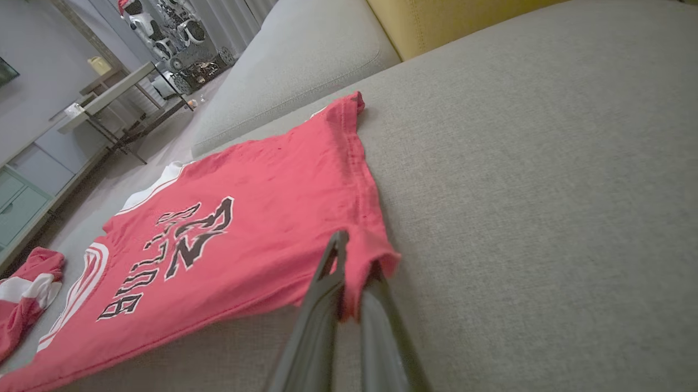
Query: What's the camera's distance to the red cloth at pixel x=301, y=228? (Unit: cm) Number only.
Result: 19.9
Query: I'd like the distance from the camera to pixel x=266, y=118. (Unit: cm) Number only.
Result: 64.4
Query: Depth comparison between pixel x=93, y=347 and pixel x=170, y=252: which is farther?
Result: pixel x=170, y=252
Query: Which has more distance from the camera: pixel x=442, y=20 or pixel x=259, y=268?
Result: pixel x=442, y=20
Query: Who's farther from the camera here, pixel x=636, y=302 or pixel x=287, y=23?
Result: pixel x=287, y=23
